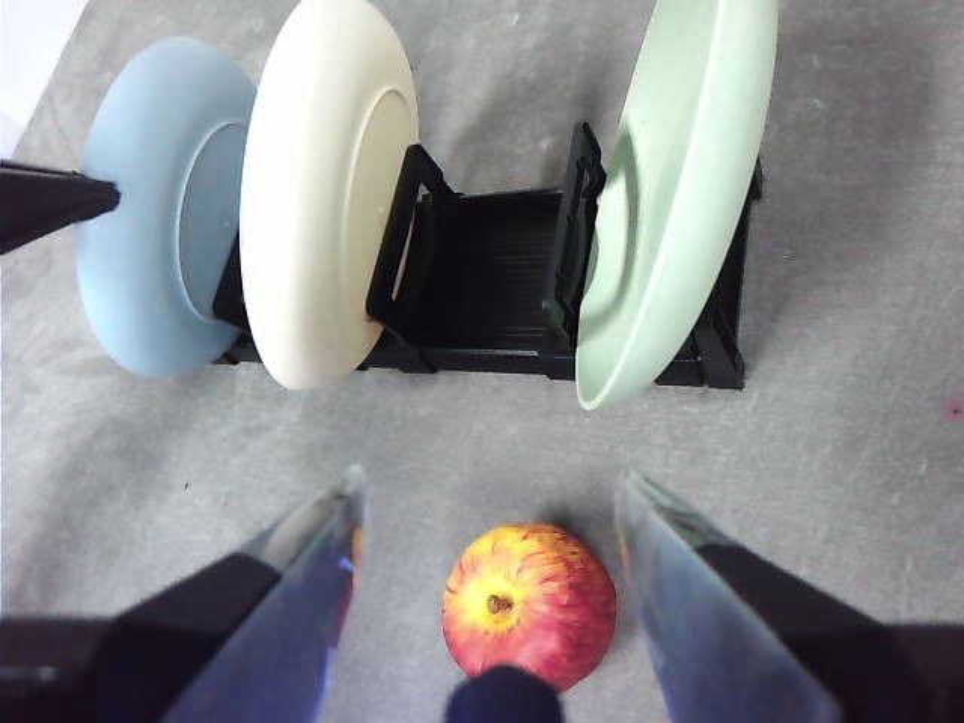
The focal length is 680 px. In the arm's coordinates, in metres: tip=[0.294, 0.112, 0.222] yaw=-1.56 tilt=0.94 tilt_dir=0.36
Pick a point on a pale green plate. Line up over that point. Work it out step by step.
Pale green plate: pixel (695, 116)
Where the gripper would land: (687, 620)
Offset right in the image ≈ 0.048 m
Offset up in the image ≈ 0.106 m
Image right, in the arm's axes = (cos(yaw), sin(yaw)) = (cos(-1.56), sin(-1.56)) = (0.011, -1.000)
Image up, in the arm's axes = (-sin(yaw), cos(yaw)) = (1.000, 0.011)
Move = offset right × image right + offset up × image up = 0.048 × (0.011, -1.000) + 0.106 × (1.000, 0.011) = (0.107, -0.047) m
New position = tip + move = (0.294, 0.112) + (0.107, -0.047) = (0.401, 0.065) m
Distance to move = √(0.107² + (-0.047)²) = 0.117 m
Already lined up (within 0.02 m)? 0.117 ≥ 0.02, so no
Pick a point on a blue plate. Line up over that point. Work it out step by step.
Blue plate: pixel (169, 131)
Where the gripper would land: (687, 620)
Offset right in the image ≈ -0.201 m
Offset up in the image ≈ 0.222 m
Image right, in the arm's axes = (cos(yaw), sin(yaw)) = (cos(-1.56), sin(-1.56)) = (0.011, -1.000)
Image up, in the arm's axes = (-sin(yaw), cos(yaw)) = (1.000, 0.011)
Move = offset right × image right + offset up × image up = -0.201 × (0.011, -1.000) + 0.222 × (1.000, 0.011) = (0.220, 0.203) m
New position = tip + move = (0.294, 0.112) + (0.220, 0.203) = (0.514, 0.315) m
Distance to move = √(0.220² + 0.203²) = 0.299 m
Already lined up (within 0.02 m)? 0.299 ≥ 0.02, so no
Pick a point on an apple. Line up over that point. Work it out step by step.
Apple: pixel (527, 598)
Where the gripper would land: (687, 620)
Offset right in the image ≈ -0.050 m
Offset up in the image ≈ 0.003 m
Image right, in the arm's axes = (cos(yaw), sin(yaw)) = (cos(-1.56), sin(-1.56)) = (0.011, -1.000)
Image up, in the arm's axes = (-sin(yaw), cos(yaw)) = (1.000, 0.011)
Move = offset right × image right + offset up × image up = -0.050 × (0.011, -1.000) + 0.003 × (1.000, 0.011) = (0.002, 0.050) m
New position = tip + move = (0.294, 0.112) + (0.002, 0.050) = (0.296, 0.162) m
Distance to move = √(0.002² + 0.050²) = 0.050 m
Already lined up (within 0.02 m)? 0.050 ≥ 0.02, so no
